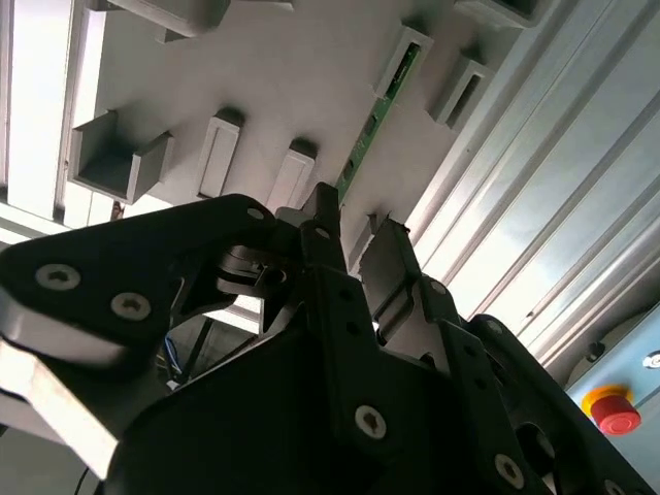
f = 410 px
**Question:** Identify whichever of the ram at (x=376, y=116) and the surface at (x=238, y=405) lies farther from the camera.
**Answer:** Farther: the ram at (x=376, y=116)

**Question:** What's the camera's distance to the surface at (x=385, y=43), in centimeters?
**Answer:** Looks like 22.0 centimeters.

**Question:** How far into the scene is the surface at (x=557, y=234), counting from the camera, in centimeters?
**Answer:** About 28.0 centimeters from the camera.

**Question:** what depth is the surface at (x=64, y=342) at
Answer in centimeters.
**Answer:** The depth is 6.4 centimeters.

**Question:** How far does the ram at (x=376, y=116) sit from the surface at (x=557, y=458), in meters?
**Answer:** My estimate is 0.185 meters.

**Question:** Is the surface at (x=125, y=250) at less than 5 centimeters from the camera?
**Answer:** No

